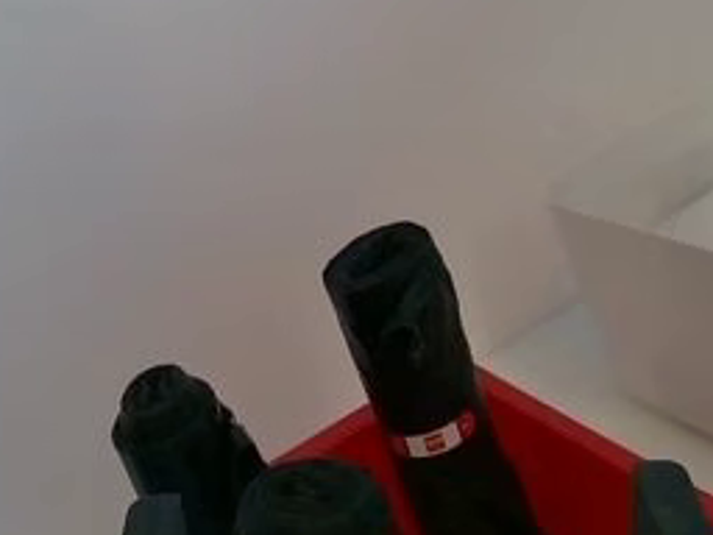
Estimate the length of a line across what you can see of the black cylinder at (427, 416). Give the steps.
Physical span: about 3.9 cm
Endpoints: (386, 432), (480, 396)
Span in pixels = sqrt((480 - 386)^2 + (432 - 396)^2) = 101 px
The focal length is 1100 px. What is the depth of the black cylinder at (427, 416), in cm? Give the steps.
Distance from the camera = focal length * physical span / span in pixels = 1100 * 3.9 / 101 = 42.5 cm
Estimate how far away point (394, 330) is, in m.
0.39
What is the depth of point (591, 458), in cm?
41.9
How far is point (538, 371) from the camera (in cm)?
60.8
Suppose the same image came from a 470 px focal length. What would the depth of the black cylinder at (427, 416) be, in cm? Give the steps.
Distance from the camera = focal length * physical span / span in pixels = 470 * 3.9 / 101 = 18.1 cm
